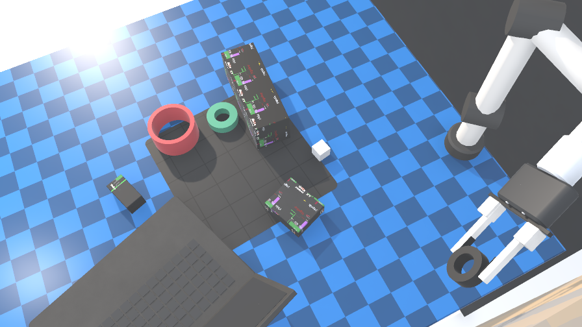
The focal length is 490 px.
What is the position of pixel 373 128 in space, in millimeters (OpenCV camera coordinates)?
(170, -73, 998)

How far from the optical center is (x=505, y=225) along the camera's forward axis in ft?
2.944

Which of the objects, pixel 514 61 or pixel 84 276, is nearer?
pixel 514 61

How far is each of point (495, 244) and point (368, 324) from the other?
27.5 cm

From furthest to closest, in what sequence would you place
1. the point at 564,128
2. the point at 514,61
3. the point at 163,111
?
the point at 163,111 > the point at 564,128 > the point at 514,61

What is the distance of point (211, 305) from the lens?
83.4 cm

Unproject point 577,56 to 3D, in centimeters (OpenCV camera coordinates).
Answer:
(37.9, -14.2, 64.4)

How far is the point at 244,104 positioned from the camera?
3.084ft

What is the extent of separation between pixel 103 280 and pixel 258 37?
614mm

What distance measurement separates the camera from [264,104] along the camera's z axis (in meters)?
0.938

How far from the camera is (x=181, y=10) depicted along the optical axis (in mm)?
1159

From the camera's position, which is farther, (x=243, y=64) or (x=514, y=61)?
(x=243, y=64)

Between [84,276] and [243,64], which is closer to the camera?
[84,276]

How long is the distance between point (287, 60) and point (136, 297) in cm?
58.1

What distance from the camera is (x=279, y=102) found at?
93.9cm

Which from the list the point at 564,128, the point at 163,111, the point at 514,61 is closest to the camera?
the point at 514,61

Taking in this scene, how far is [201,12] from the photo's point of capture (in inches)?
45.43

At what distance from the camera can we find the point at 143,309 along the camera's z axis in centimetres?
83.3

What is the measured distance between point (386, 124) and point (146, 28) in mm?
598

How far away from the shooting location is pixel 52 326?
0.825 m

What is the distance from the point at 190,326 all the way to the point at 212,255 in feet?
0.410

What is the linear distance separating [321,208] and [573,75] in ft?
1.471

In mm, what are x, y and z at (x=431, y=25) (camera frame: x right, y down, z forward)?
(308, -302, 1066)
